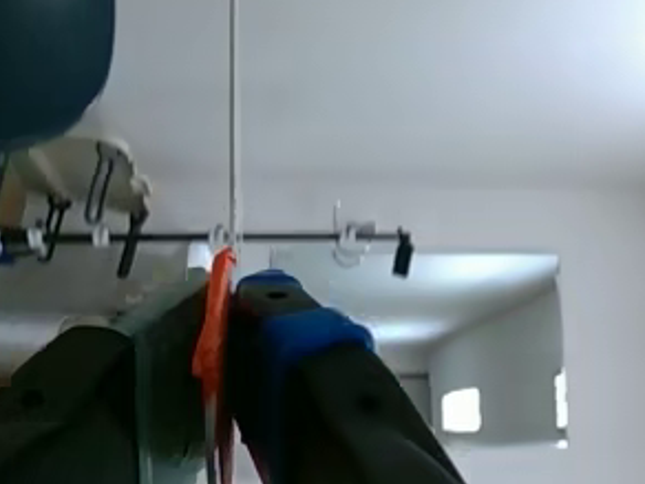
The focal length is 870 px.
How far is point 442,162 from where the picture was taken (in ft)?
7.73

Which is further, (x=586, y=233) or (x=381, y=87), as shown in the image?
(x=586, y=233)

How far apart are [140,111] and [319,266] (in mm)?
763

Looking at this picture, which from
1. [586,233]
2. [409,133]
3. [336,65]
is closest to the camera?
[336,65]

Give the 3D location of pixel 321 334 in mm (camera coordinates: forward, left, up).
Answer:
(103, 0, -11)

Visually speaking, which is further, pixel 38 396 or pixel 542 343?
pixel 542 343

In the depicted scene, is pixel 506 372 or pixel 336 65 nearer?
pixel 336 65

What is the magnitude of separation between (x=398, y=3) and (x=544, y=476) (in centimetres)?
142.1

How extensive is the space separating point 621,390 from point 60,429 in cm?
253.5

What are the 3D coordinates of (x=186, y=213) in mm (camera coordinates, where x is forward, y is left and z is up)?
(2493, 392, 81)

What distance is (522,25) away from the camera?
5.513ft

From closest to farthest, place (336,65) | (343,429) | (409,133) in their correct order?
(343,429), (336,65), (409,133)

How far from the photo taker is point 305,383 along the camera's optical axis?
3.77 inches

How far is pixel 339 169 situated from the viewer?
2414mm

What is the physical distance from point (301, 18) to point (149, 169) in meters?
0.89

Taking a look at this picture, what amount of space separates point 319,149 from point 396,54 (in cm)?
52.1

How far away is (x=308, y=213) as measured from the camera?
252.5cm

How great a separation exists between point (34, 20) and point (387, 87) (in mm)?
1449

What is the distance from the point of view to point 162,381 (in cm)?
10.7

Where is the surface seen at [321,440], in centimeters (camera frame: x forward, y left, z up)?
(9.0, 0.0, -2.1)

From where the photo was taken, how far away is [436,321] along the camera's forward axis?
9.219 ft

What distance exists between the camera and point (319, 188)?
253.7 cm

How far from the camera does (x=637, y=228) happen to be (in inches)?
99.28
